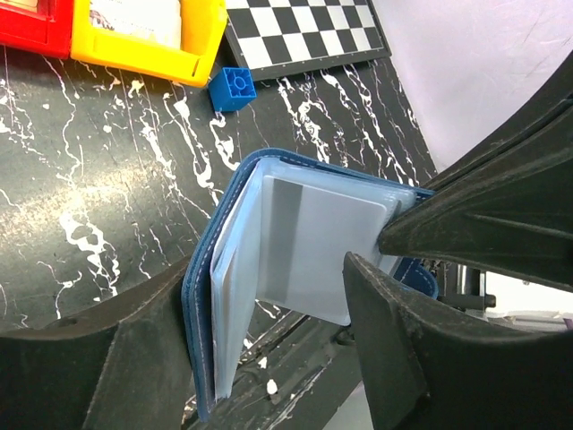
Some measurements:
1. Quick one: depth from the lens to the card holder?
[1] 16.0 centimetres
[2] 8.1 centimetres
[1] 16.0 centimetres
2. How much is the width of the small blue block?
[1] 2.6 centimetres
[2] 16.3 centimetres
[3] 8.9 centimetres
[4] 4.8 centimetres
[4] 4.8 centimetres
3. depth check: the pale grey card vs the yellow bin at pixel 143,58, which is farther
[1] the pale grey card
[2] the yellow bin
[2] the yellow bin
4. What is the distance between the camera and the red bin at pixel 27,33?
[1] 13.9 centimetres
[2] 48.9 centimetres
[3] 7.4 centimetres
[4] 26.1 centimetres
[4] 26.1 centimetres
